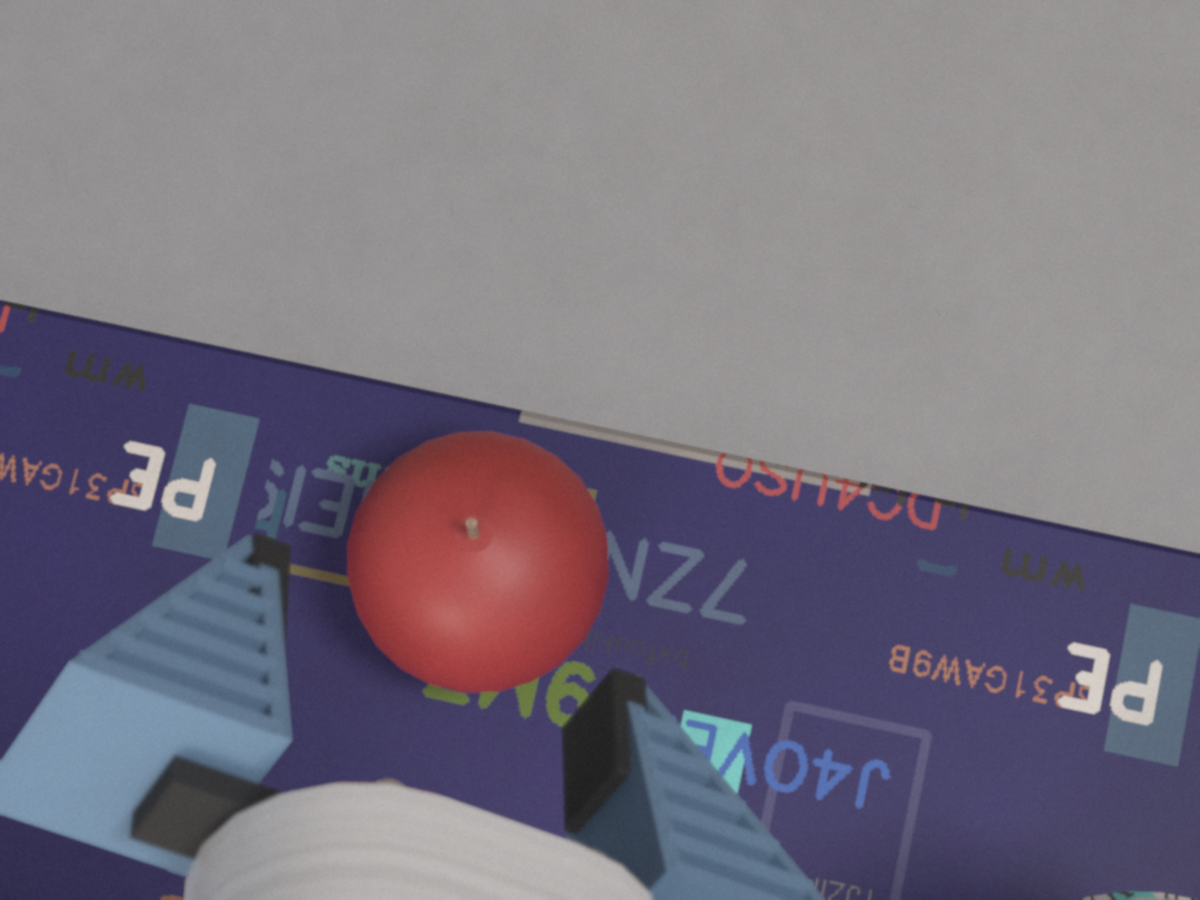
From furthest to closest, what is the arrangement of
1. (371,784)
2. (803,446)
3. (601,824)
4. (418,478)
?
1. (803,446)
2. (418,478)
3. (601,824)
4. (371,784)

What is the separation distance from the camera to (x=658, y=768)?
519mm

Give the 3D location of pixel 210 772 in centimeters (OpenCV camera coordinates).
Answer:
(-5.7, 4.7, 47.0)

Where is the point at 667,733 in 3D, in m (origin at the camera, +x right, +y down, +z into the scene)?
(0.011, 0.046, 0.525)

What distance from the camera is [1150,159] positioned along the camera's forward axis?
71.05 inches

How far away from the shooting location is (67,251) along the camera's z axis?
5.883ft

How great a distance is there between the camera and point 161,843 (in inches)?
18.64

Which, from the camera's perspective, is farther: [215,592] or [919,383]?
[919,383]

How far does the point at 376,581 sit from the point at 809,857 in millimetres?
126

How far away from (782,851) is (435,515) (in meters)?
0.239

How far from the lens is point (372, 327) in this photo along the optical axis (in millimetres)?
1781

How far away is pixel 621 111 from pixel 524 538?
1.098 m

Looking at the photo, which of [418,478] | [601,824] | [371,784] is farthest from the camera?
[418,478]

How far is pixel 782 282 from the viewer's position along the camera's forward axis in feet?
5.863

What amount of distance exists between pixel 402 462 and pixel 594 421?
3.331ft

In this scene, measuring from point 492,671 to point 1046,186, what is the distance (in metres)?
1.110

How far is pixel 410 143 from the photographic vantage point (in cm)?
180.9

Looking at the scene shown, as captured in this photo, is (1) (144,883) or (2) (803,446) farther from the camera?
(2) (803,446)

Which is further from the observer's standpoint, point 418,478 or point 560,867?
point 418,478

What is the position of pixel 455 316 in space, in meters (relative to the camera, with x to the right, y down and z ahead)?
(-0.080, -0.074, 1.783)

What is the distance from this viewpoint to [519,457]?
2.453 ft

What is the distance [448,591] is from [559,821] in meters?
0.075

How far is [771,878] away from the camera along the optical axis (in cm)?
50.5
